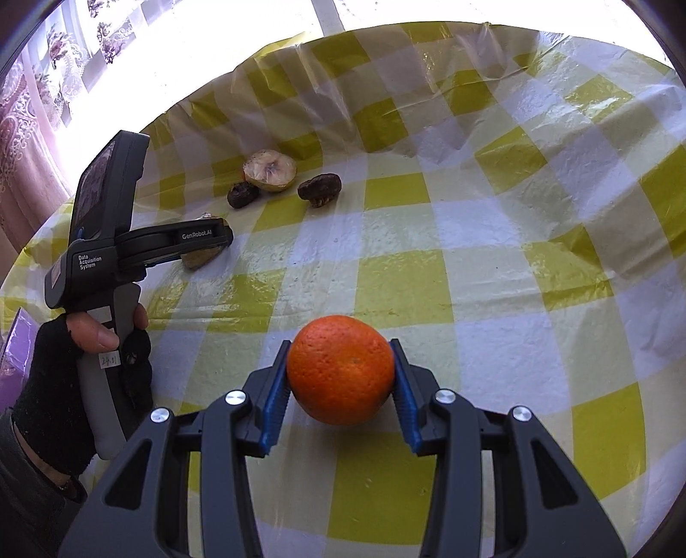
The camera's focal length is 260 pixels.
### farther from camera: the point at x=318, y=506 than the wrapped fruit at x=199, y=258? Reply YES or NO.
NO

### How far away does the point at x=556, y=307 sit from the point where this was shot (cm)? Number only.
11.5

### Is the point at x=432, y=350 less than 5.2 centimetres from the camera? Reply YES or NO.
NO

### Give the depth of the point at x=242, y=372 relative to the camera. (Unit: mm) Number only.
149

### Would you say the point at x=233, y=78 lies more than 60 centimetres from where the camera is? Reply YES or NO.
NO

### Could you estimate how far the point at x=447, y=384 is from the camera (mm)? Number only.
113

